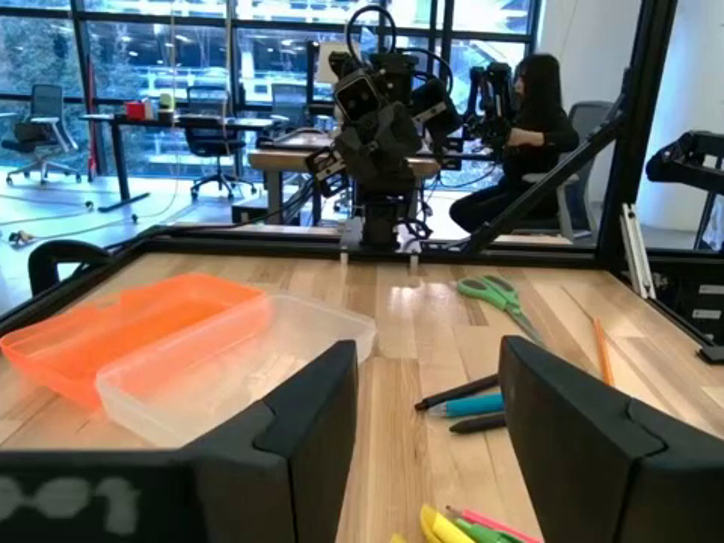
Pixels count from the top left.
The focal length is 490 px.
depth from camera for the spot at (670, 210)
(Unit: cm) 327.8
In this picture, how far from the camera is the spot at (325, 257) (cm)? 76.6
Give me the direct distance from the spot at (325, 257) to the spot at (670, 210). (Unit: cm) 336.9
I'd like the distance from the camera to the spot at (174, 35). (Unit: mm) 3787
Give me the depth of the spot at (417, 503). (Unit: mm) 311
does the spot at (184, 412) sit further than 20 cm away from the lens yes
